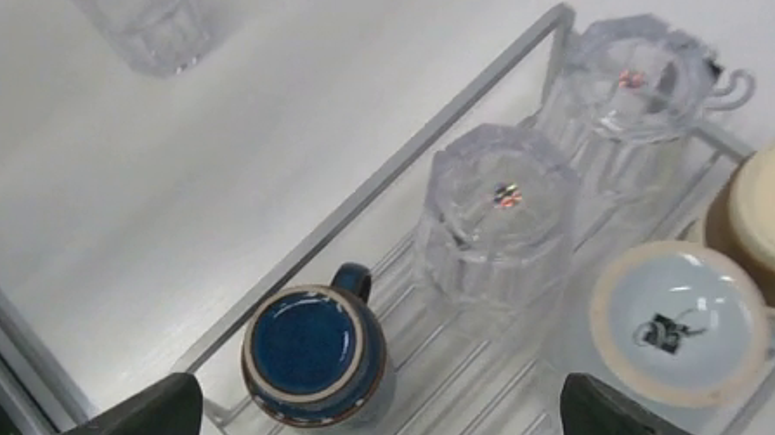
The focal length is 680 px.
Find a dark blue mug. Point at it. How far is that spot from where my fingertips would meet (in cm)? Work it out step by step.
Where the fingertips would meet: at (379, 387), depth: about 14.9 cm
Dark blue mug: at (318, 371), depth: about 27.7 cm
Ahead = object depth - fingertip depth = 27.7 - 14.9 = 12.8 cm
Right of the fingertips: about -2.8 cm
Down from the fingertips: about 1.1 cm
Straight-line distance = sqrt(ahead^2 + right^2 + down^2) = sqrt(12.8^2 + (-2.8)^2 + 1.1^2) = 13.1 cm
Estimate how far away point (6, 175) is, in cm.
47.7
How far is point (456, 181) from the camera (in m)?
0.29
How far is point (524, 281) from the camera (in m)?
0.30
